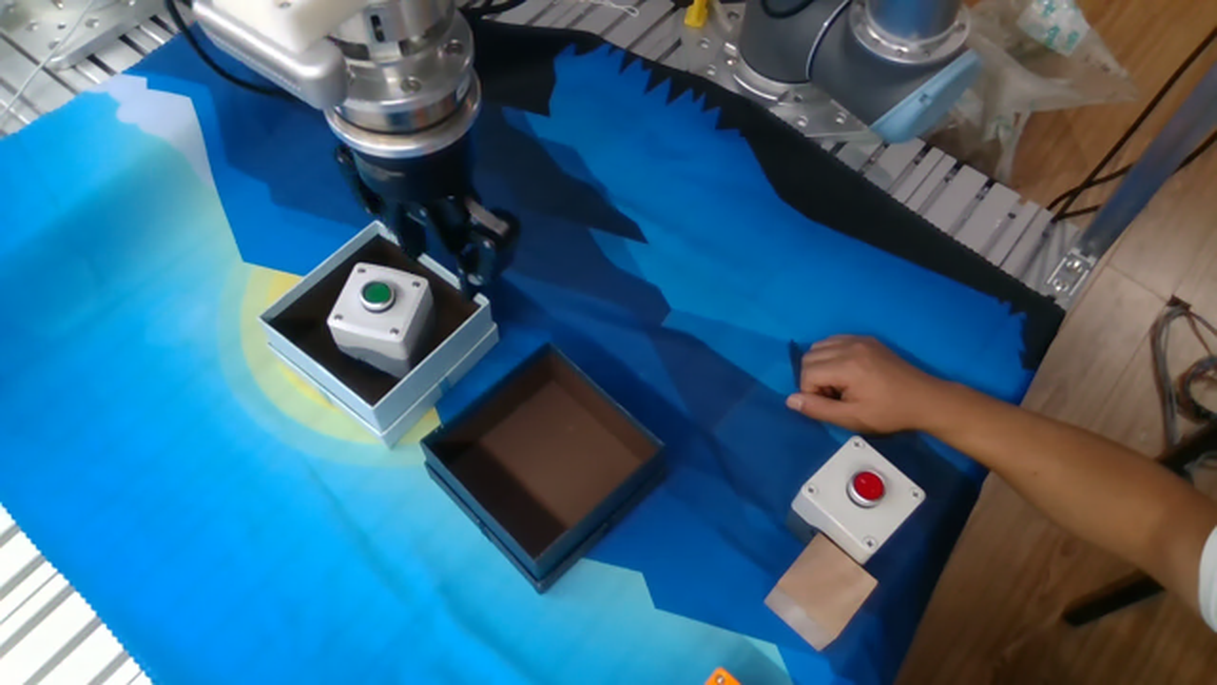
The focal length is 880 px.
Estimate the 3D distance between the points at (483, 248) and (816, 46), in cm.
51.8
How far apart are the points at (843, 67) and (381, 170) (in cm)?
56.1
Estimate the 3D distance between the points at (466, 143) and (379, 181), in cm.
5.6
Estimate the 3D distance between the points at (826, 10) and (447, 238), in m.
0.523
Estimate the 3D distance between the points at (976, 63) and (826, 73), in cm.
14.4
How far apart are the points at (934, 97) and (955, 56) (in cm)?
4.1
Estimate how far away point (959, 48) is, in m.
0.823
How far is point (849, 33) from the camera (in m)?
0.867
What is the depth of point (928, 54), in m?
0.818
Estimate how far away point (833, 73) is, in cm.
90.1
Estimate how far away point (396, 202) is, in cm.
56.3
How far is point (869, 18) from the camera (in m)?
0.825
